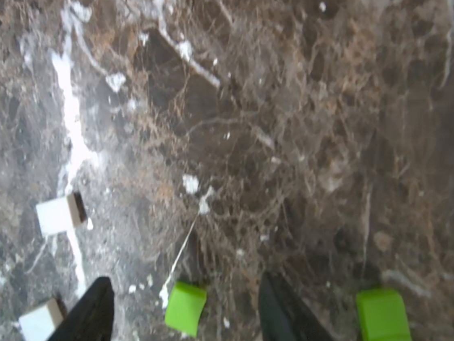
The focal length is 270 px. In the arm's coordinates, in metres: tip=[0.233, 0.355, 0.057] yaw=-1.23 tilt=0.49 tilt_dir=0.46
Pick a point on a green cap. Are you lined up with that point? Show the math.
Green cap: at (186, 307)
Spot straight below the gripper: (195, 240)
Offset right in the picture ≈ -0.004 m
Offset up in the picture ≈ -0.028 m
Picture right, in the arm's axes = (cos(yaw), sin(yaw)) = (cos(-1.23), sin(-1.23)) = (0.334, -0.942)
Picture up, in the arm's axes = (-sin(yaw), cos(yaw)) = (0.942, 0.334)
Move = offset right × picture right + offset up × picture up = -0.004 × (0.334, -0.942) + (-0.028) × (0.942, 0.334) = (-0.028, -0.006) m
Target = tip + move = (0.233, 0.355) + (-0.028, -0.006) = (0.205, 0.349) m
Distance to move = √((-0.028)² + (-0.006)²) = 0.029 m
Lined up (within 0.02 m)? 0.029 ≥ 0.02, so no
